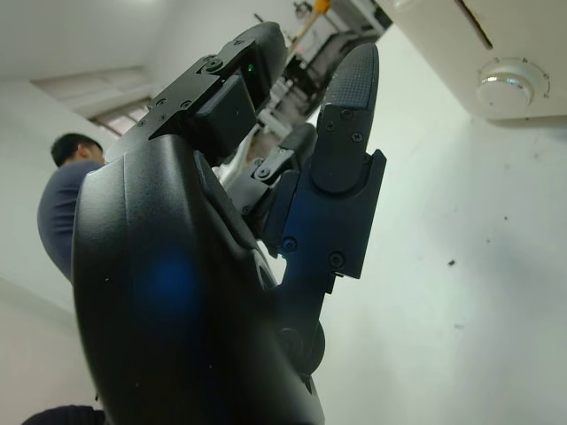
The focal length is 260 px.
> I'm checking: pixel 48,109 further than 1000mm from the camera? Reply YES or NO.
YES
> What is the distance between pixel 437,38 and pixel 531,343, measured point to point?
172mm
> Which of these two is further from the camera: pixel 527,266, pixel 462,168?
pixel 462,168
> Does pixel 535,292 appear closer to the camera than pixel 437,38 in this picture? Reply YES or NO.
YES
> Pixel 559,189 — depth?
142mm
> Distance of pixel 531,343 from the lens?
117mm
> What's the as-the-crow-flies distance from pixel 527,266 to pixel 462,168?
92mm
